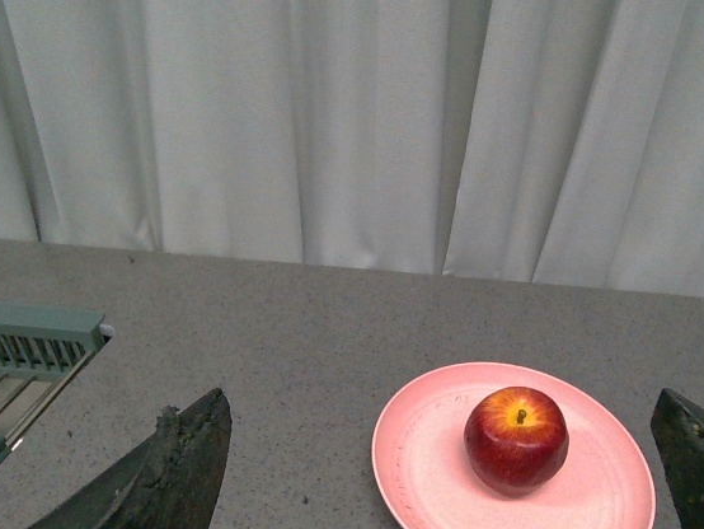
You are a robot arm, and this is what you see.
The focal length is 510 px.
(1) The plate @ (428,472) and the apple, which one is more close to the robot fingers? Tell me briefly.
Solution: It's the apple that's closer.
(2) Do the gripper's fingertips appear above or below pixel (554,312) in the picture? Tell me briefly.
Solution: The gripper's fingertips appear below pixel (554,312) in the picture.
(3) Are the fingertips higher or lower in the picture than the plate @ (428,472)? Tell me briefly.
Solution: In the picture, the fingertips appear higher than the plate @ (428,472).
